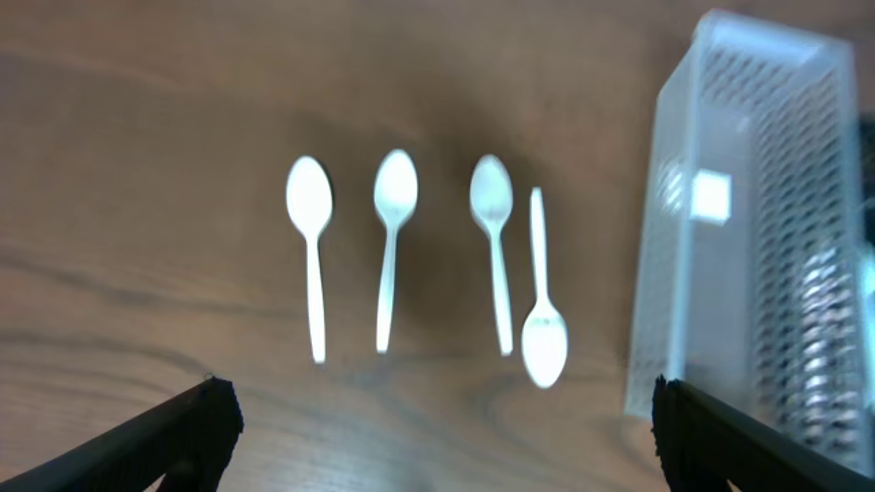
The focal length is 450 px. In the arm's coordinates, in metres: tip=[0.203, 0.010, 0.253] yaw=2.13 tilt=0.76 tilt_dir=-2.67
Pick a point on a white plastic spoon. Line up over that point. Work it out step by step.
White plastic spoon: at (308, 189)
Going straight down, the gripper lands at: (410, 388)
Gap right in the picture ≈ -0.092 m
Gap up in the picture ≈ 0.162 m
Picture right, in the arm's axes = (cos(yaw), sin(yaw)) = (cos(2.13), sin(2.13)) = (-0.531, 0.848)
Picture up, in the arm's axes = (-sin(yaw), cos(yaw)) = (-0.848, -0.531)
Move = gap right × picture right + gap up × picture up = -0.092 × (-0.531, 0.848) + 0.162 × (-0.848, -0.531) = (-0.089, -0.164) m
Goal = tip + move = (0.203, 0.010) + (-0.089, -0.164) = (0.114, -0.154) m
Distance to move = √((-0.089)² + (-0.164)²) = 0.187 m
Lined up already (within 0.02 m)? 0.187 ≥ 0.02, so no
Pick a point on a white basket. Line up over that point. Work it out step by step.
White basket: at (748, 319)
Going straight down, the gripper lands at: (410, 388)
Gap right in the picture ≈ 0.293 m
Gap up in the picture ≈ 0.059 m
Picture right, in the arm's axes = (cos(yaw), sin(yaw)) = (cos(2.13), sin(2.13)) = (-0.531, 0.848)
Picture up, in the arm's axes = (-sin(yaw), cos(yaw)) = (-0.848, -0.531)
Move = gap right × picture right + gap up × picture up = 0.293 × (-0.531, 0.848) + 0.059 × (-0.848, -0.531) = (-0.206, 0.217) m
Goal = tip + move = (0.203, 0.010) + (-0.206, 0.217) = (-0.003, 0.227) m
Distance to move = √((-0.206)² + 0.217²) = 0.299 m
Lined up already (within 0.02 m)? 0.299 ≥ 0.02, so no
